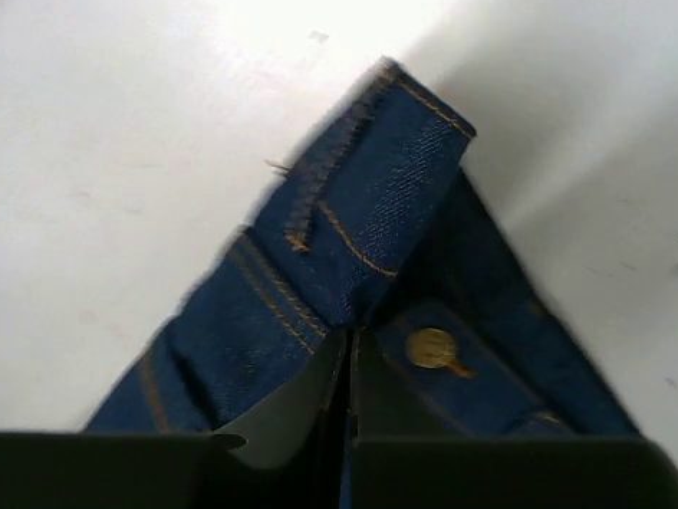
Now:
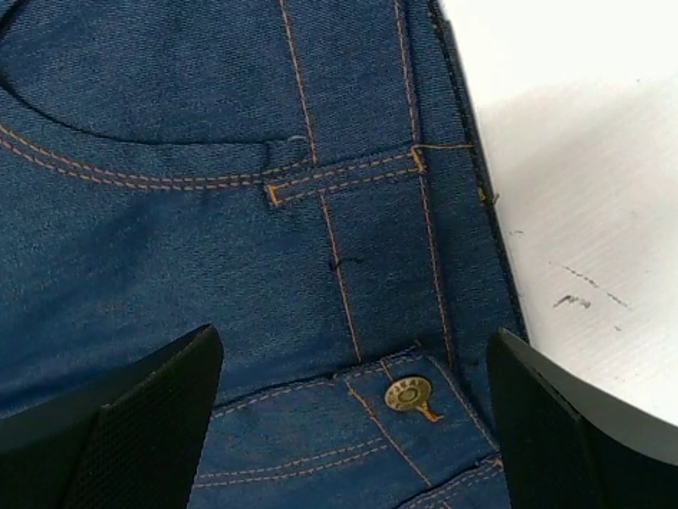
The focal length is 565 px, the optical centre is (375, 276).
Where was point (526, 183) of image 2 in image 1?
[630, 152]
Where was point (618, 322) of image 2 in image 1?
out of view
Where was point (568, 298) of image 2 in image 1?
out of view
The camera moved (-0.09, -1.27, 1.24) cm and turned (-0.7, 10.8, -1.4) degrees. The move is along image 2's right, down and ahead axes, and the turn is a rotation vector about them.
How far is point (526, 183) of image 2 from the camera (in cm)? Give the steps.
Match in image 1: (630, 152)
Lens distortion: small
Without the rotation = (630, 152) rotated by (0.7, -10.8, 1.4) degrees = (514, 157)
Shift in y = 157 − 183 = -26 px
Pixels from centre = 157 − 276 = -119 px
Depth = (focal length × move down − pixels from centre × move ahead) / shift = (565 × (-1.27) − (-119) × 1.24) / (-26) = (-717.55 − (-147.56)) / (-26) = -569.99 / (-26) = 21.9 cm
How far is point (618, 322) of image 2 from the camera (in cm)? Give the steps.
Match in image 1: out of view, so can't triangulate
Depth by eye ≈ 23.8 cm
